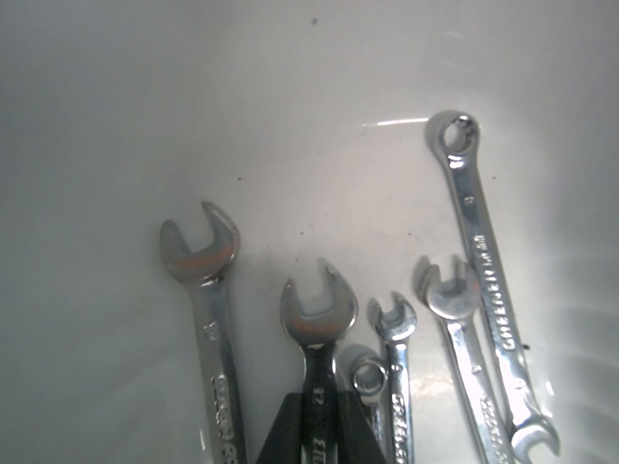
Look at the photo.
<question>Depth estimate for the spot at pixel [89, 276], please. Measure in centimetres.</question>
<answer>Approximately 9.4 centimeters.</answer>
<question>the depth at the spot at pixel [40, 212] (centimetres)?</question>
<answer>Approximately 9.6 centimeters.</answer>
<question>depth from camera for the spot at pixel [99, 406]
Measure in centimetres.</question>
<answer>Approximately 9.4 centimeters.</answer>
